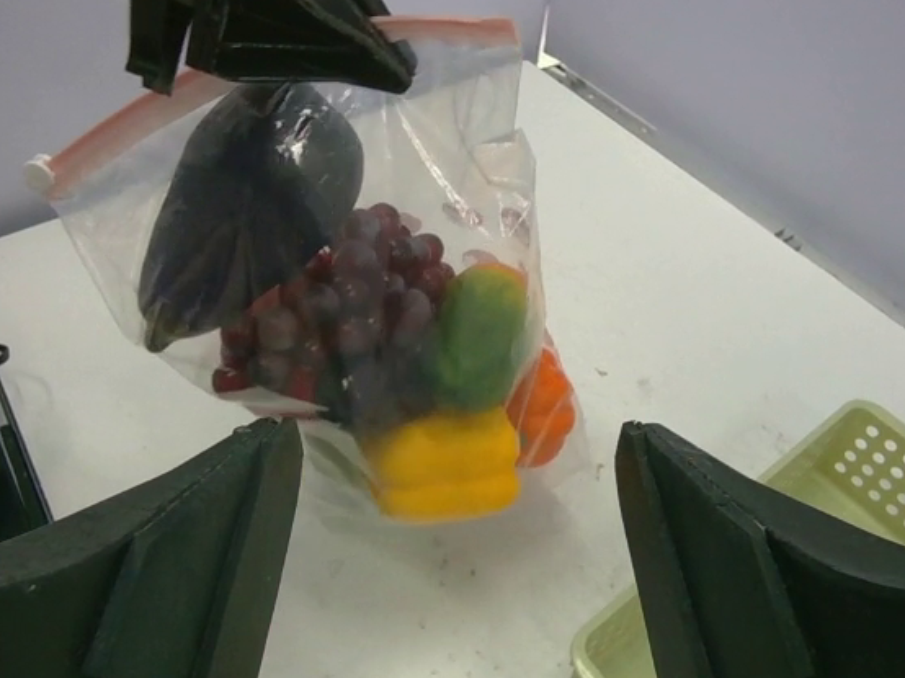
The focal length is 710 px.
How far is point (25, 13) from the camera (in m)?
0.592
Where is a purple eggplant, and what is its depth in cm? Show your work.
Position in the image: (270, 167)
Edge pixels: (178, 165), (289, 276)
Apparent span = √((289 − 178)² + (276 − 165)²) = 157 px
True span ≈ 6.7 cm
Depth = focal length × true span ÷ apparent span = 710 × 6.7 ÷ 157 = 30.3 cm
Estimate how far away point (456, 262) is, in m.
0.358
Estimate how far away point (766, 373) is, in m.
0.622
